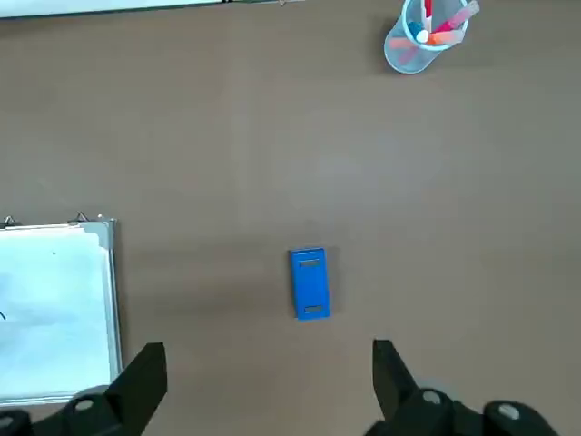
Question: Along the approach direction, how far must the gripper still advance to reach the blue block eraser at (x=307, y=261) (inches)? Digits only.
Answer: 15.0

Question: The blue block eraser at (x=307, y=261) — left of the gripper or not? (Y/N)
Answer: N

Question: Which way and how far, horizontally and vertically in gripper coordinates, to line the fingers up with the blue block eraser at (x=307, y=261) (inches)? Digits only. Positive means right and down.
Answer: [1.2, 2.1]

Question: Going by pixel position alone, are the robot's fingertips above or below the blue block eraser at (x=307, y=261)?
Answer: below

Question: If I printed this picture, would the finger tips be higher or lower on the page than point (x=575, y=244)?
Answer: lower

